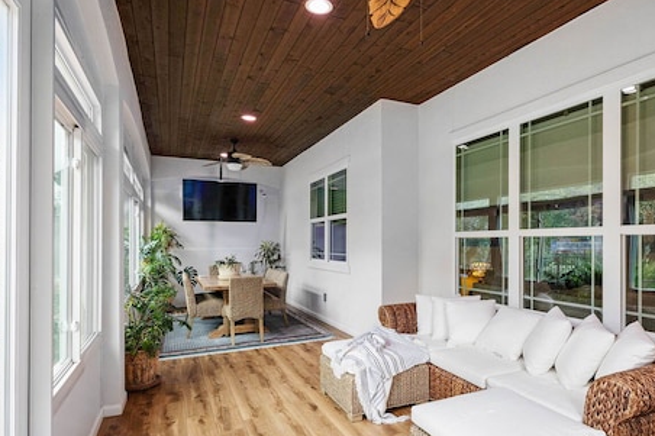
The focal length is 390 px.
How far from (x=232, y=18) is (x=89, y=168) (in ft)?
4.92

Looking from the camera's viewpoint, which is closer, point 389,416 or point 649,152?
point 649,152

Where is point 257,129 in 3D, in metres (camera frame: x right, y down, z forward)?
(-1.02, -1.31, 6.06)

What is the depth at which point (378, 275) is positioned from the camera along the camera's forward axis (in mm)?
4537

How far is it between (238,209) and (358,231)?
4.12 metres

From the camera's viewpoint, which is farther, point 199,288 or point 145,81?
point 199,288

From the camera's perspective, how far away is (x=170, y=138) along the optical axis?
6771mm

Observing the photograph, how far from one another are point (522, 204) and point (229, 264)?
456 cm

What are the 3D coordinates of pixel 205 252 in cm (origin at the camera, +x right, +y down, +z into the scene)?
(-249, 74, 838)

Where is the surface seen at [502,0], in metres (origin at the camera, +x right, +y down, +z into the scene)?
(1.20, -1.48, 2.64)

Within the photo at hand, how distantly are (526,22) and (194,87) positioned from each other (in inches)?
131

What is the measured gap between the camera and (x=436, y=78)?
157 inches

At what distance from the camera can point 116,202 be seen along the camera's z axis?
3255 millimetres

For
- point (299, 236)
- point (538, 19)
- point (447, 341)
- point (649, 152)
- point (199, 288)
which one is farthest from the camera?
point (299, 236)

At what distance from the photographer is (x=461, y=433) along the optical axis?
1.76 m

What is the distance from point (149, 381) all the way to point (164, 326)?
49 centimetres

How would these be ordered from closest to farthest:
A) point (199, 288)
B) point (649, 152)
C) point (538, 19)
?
point (649, 152) < point (538, 19) < point (199, 288)

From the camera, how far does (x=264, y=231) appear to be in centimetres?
875

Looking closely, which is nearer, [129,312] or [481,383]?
[481,383]

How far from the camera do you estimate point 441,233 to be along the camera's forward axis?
169 inches

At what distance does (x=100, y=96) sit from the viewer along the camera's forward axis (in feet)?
10.4

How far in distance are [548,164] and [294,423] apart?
2.88 metres

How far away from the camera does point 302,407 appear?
3.17 m
